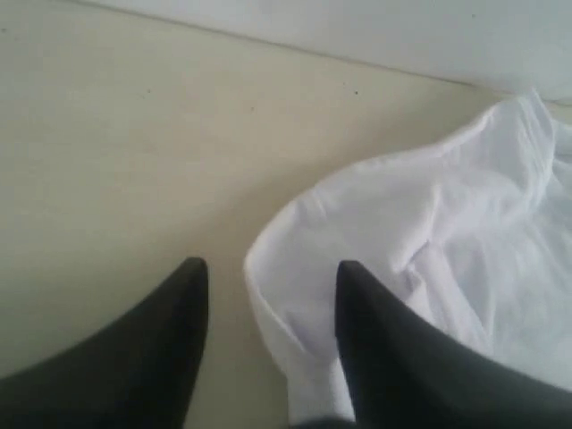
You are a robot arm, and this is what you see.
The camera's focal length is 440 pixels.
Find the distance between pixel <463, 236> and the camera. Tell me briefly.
8.3 inches or so.
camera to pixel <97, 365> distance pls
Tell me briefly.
2.9 inches or so.
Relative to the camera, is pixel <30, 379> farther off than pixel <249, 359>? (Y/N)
N.
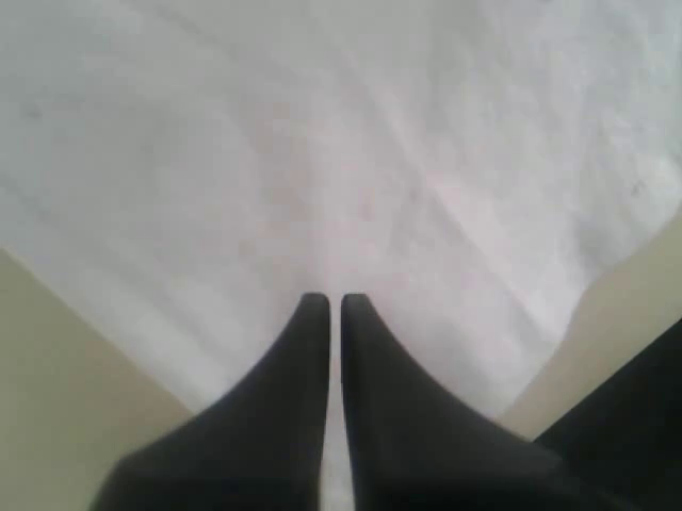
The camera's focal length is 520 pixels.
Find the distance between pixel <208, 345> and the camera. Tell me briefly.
6.1 inches or so.
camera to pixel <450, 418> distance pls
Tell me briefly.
2.9 inches or so.
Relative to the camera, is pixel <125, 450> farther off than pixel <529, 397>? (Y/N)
N.
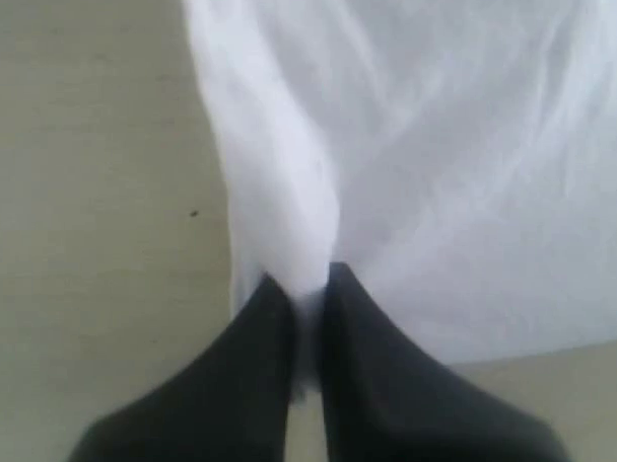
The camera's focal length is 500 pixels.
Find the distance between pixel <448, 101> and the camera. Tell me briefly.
5.7 inches or so.
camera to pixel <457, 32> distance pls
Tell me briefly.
5.7 inches or so.
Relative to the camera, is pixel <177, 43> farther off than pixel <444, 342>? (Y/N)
N.
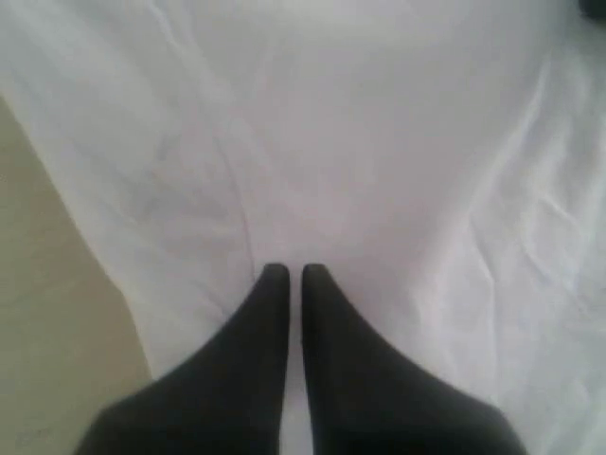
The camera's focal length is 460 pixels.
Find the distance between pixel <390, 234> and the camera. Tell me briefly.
7.2 inches or so.
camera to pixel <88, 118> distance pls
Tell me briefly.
5.6 inches or so.
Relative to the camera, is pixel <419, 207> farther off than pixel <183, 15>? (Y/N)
Y.
